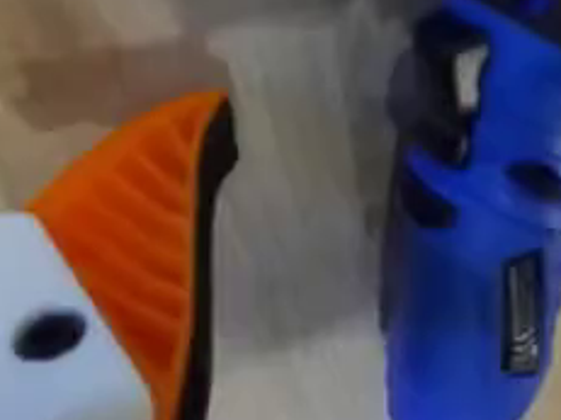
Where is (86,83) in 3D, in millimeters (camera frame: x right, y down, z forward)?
(-42, -29, 208)

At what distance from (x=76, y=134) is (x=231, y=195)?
4.2cm

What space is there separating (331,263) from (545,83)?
0.355 feet

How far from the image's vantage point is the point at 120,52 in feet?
0.67

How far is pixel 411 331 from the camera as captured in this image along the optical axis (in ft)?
0.70

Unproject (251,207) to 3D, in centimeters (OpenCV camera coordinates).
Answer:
(-0.7, -0.1, 24.1)

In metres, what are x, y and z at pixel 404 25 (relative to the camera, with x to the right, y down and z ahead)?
(0.029, -0.044, 0.207)

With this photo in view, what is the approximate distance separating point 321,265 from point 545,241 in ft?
0.29

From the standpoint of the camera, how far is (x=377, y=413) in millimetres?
313

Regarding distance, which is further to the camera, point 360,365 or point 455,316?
point 360,365

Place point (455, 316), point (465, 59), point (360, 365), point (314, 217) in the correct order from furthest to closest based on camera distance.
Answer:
point (360, 365) > point (314, 217) > point (455, 316) > point (465, 59)

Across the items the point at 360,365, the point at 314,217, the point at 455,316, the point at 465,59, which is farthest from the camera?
the point at 360,365

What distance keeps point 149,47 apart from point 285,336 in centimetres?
11.0

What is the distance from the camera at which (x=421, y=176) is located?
0.612 ft

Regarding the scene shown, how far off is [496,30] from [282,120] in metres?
0.07

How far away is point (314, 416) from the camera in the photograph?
309 millimetres

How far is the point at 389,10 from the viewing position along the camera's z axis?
0.20 metres

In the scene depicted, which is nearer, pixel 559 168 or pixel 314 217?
pixel 559 168

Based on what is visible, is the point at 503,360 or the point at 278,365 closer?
the point at 503,360

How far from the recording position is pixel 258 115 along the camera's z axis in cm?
22.0

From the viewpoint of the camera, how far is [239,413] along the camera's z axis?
0.30 metres

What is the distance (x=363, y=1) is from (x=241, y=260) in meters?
0.09

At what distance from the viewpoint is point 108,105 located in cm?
21.3
